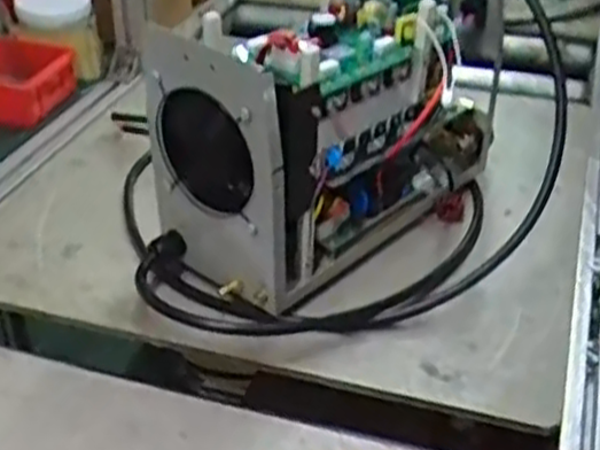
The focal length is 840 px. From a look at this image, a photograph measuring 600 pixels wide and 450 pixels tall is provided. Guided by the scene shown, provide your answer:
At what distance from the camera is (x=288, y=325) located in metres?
0.722

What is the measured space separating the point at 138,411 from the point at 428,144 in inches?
17.75

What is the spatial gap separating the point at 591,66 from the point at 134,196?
30.87 inches

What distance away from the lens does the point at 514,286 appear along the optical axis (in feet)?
2.634

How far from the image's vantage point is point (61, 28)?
1182mm

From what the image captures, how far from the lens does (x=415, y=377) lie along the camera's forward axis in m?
0.688

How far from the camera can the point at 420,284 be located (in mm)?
852

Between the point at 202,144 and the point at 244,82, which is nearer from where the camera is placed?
the point at 244,82

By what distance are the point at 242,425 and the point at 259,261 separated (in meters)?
0.148

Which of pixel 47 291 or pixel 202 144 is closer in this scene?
pixel 202 144

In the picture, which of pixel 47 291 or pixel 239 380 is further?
pixel 47 291

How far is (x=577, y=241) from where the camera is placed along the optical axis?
84.9cm

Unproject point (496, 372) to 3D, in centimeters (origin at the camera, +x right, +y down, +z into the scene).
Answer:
(16.4, 12.4, 70.4)

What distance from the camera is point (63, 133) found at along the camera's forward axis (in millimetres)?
1036

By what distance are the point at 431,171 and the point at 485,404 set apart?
32.1 cm

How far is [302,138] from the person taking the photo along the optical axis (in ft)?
2.279

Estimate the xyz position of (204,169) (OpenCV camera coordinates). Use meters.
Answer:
(-0.081, -0.047, 0.720)

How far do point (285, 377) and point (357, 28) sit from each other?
35.1 cm

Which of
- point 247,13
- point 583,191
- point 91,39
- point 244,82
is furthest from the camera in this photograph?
point 247,13

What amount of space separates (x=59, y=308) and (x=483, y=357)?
386 mm

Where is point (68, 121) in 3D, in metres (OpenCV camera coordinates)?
(-0.292, -0.131, 1.066)

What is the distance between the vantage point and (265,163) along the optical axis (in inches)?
26.14

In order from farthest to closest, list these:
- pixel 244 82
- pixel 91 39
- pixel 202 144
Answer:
1. pixel 91 39
2. pixel 202 144
3. pixel 244 82
